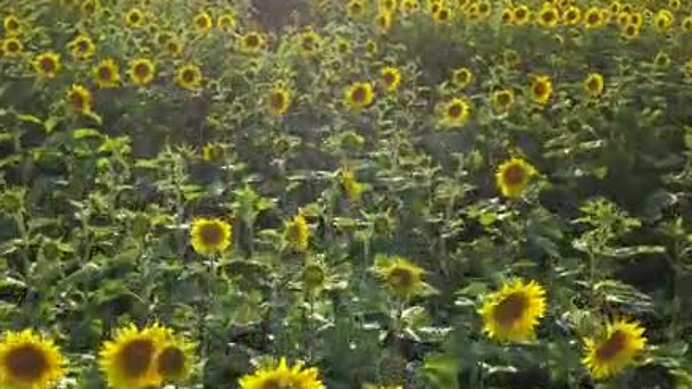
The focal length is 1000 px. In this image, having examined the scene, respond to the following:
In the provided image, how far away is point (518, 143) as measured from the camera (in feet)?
21.0

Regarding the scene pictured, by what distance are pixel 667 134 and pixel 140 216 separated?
3.97m

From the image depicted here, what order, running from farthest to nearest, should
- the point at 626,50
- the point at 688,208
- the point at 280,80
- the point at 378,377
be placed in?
1. the point at 626,50
2. the point at 280,80
3. the point at 688,208
4. the point at 378,377

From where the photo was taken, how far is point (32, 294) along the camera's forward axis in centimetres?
386

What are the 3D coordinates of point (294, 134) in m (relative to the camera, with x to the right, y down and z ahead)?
(-0.35, -0.41, 6.75)

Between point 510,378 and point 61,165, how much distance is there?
320cm

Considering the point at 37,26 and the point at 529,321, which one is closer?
the point at 529,321

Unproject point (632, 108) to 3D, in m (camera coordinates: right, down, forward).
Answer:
(1.88, -0.56, 6.71)

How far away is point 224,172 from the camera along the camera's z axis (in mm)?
6080

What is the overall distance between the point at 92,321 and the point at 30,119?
102 inches

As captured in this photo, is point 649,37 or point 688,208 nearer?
point 688,208

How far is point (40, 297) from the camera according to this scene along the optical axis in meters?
3.95

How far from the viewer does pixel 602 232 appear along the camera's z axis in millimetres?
4029

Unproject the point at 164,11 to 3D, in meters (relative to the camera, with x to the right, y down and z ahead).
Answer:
(-1.70, -1.71, 9.37)

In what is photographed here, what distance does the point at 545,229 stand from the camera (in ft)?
14.9

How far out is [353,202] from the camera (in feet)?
17.0

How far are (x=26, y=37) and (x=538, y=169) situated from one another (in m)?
4.11

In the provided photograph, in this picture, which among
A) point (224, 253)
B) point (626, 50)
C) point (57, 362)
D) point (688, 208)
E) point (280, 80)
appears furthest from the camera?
point (626, 50)

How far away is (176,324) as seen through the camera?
3675 mm

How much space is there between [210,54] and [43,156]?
2.51 metres

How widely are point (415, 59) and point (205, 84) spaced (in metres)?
2.04

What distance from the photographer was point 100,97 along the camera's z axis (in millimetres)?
6952

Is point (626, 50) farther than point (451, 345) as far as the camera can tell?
Yes
